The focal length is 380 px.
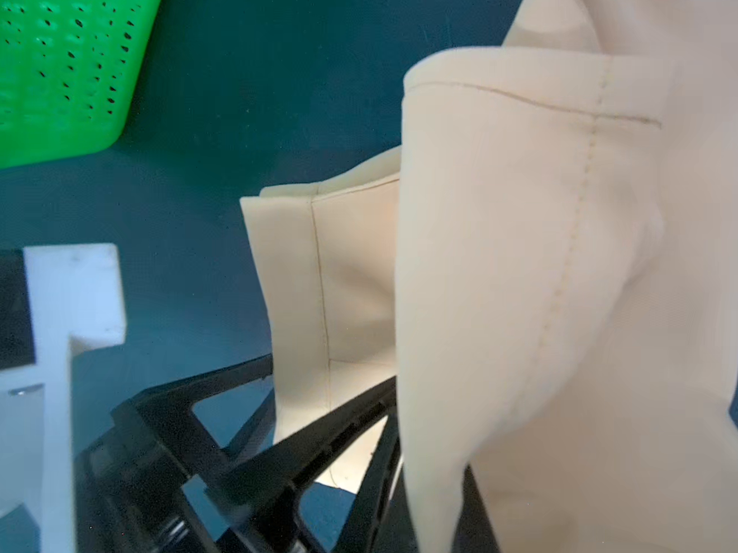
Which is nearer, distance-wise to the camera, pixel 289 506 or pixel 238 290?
pixel 289 506

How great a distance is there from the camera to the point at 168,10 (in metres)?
0.23

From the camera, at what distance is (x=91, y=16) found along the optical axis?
0.20 metres

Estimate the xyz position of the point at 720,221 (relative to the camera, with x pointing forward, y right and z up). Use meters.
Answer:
(0.120, 0.131, 0.019)

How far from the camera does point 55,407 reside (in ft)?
0.40

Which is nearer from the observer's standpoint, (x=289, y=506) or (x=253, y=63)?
(x=289, y=506)

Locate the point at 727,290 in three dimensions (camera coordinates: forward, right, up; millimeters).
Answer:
(124, 137, -5)

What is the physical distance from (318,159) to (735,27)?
0.612 ft

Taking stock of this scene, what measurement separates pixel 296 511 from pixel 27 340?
8.4 centimetres

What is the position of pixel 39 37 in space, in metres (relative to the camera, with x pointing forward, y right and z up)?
(0.188, -0.141, 0.099)

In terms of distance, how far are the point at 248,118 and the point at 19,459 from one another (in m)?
0.17

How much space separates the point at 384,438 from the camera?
0.13m

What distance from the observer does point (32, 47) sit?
0.19 m

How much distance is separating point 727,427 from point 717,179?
9.0 centimetres

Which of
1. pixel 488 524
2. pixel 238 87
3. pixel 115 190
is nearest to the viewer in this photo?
pixel 488 524

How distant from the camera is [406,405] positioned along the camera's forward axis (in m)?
0.09

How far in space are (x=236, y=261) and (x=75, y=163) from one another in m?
0.15

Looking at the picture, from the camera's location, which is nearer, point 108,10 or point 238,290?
point 108,10

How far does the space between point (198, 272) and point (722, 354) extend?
0.940 feet

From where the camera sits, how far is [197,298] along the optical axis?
27.6 centimetres

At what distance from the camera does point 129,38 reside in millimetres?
220

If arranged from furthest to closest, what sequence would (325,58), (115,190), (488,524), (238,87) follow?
(115,190) → (238,87) → (325,58) → (488,524)

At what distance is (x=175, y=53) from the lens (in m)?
0.24
